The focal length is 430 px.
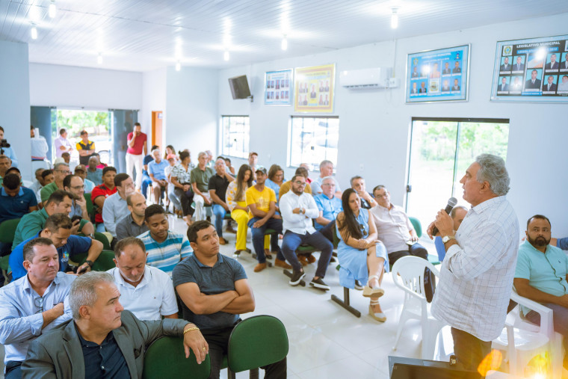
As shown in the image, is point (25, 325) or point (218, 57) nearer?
point (25, 325)

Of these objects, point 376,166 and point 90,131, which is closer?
point 376,166

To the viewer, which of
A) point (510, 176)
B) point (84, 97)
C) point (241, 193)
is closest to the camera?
point (510, 176)

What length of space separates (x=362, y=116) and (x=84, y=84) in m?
8.70

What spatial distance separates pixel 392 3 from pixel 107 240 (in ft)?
12.6

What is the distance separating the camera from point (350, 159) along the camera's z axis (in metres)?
7.70

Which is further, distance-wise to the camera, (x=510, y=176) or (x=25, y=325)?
(x=510, y=176)

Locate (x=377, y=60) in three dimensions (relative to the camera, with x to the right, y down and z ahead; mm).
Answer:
(1545, -2130, 7043)

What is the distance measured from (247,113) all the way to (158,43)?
128 inches

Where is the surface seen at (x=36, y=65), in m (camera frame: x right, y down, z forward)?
(-6.65, -3.33, 11.48)

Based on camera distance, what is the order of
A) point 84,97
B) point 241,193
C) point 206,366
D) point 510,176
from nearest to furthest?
point 206,366 → point 510,176 → point 241,193 → point 84,97

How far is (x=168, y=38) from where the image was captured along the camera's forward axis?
24.4 feet

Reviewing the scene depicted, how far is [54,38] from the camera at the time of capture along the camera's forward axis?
308 inches

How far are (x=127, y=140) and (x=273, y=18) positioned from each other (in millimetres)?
8442

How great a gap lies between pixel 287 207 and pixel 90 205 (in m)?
2.32

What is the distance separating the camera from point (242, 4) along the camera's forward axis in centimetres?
498

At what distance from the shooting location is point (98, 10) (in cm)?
552

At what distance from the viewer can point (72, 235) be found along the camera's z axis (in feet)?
11.2

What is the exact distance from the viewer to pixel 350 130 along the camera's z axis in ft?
25.2

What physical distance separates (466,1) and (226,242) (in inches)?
182

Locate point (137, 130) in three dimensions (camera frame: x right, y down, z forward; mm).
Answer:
(-4062, -1641, 11883)

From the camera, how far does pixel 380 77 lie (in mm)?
6738

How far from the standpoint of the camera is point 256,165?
9023mm
